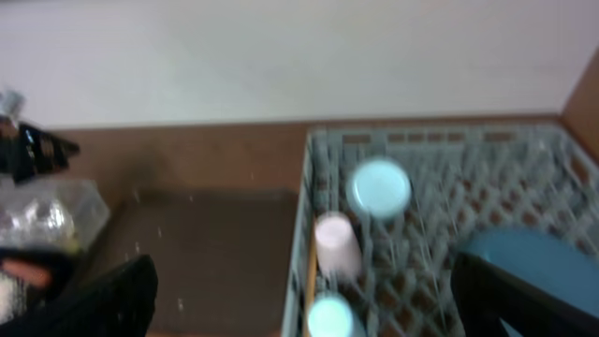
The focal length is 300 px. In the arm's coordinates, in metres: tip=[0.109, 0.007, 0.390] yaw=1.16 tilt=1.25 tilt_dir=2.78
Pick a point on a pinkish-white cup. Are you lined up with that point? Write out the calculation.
Pinkish-white cup: pixel (338, 247)
Spot straight below the gripper: below the picture
Offset right in the picture ≈ 0.018 m
Offset up in the picture ≈ 0.197 m
Picture right, in the arm's axes = (cos(yaw), sin(yaw)) = (cos(1.16), sin(1.16)) = (0.399, 0.917)
Picture up, in the arm's axes = (-sin(yaw), cos(yaw)) = (-0.917, 0.399)
Move = offset right × picture right + offset up × picture up = 0.018 × (0.399, 0.917) + 0.197 × (-0.917, 0.399) = (-0.173, 0.095) m
Target = tip + move = (0.109, 0.007) + (-0.173, 0.095) = (-0.064, 0.102) m
Length of the move = √((-0.173)² + 0.095²) = 0.197 m
Lined up (within 0.02 m)? 0.197 ≥ 0.02, so no
